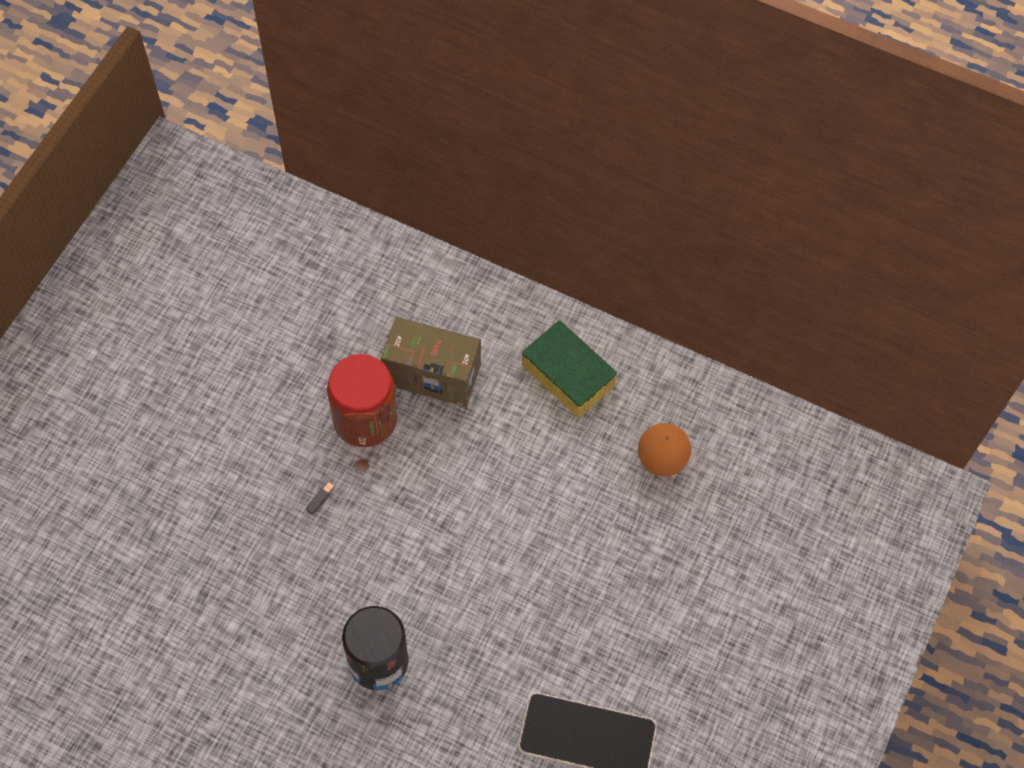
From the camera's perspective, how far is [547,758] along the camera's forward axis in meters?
1.999

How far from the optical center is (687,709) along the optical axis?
2.035 meters

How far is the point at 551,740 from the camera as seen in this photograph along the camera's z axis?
2.007 meters

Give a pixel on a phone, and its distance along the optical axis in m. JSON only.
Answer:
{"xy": [585, 734], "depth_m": 2.011}

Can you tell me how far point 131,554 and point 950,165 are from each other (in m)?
1.152

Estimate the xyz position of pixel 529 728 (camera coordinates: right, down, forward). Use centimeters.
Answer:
(2.1, 41.5, 201.3)

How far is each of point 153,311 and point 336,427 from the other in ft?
1.041

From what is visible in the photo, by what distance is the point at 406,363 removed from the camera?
2144 millimetres

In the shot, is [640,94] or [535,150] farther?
[535,150]

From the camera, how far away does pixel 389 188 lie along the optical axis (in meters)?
2.877

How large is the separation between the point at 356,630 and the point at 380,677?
0.071m

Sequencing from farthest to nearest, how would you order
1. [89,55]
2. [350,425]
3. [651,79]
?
[89,55] > [651,79] > [350,425]

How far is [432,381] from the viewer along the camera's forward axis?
7.101ft

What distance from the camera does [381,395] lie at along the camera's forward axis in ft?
6.835

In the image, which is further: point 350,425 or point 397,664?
point 350,425

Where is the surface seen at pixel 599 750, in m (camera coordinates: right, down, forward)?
(0.105, 0.439, 2.003)

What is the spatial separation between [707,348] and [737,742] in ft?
3.126

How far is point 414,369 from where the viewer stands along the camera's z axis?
2.148 meters

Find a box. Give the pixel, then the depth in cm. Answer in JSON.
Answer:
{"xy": [432, 361], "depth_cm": 214.6}
